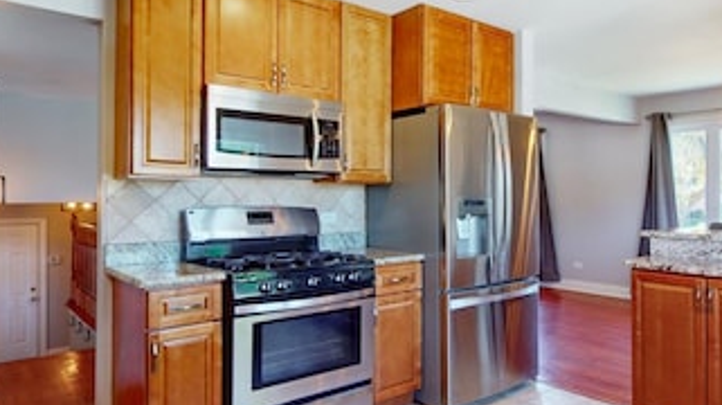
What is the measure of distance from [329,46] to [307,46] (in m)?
0.15

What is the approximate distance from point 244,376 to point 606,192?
5.67m

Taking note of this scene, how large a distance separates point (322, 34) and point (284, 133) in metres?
0.65

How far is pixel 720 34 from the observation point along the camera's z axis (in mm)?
3882

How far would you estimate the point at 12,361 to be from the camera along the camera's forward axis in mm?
5119

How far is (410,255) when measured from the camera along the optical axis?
3.42m

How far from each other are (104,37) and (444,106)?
1.77 m

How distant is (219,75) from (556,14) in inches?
84.5

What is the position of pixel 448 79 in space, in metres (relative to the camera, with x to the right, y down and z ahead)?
(0.58, -0.79, 3.61)

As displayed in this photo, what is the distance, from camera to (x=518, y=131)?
3630 millimetres

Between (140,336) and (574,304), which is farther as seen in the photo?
(574,304)

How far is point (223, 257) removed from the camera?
3287 mm

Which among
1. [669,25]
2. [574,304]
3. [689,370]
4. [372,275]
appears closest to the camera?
[689,370]

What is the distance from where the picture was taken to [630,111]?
260 inches

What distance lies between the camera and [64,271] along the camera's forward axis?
6.33 m

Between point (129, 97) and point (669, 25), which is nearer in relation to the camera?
point (129, 97)

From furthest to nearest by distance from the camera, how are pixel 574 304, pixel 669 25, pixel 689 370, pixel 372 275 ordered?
pixel 574 304, pixel 669 25, pixel 372 275, pixel 689 370

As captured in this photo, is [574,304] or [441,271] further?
[574,304]

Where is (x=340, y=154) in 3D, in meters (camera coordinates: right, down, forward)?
(-0.09, -0.29, 3.43)

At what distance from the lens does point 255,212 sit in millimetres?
3448

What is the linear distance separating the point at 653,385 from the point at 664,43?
9.24 feet

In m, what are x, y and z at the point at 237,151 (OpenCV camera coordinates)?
(-0.60, -0.26, 3.11)

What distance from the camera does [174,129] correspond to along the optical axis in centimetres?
296
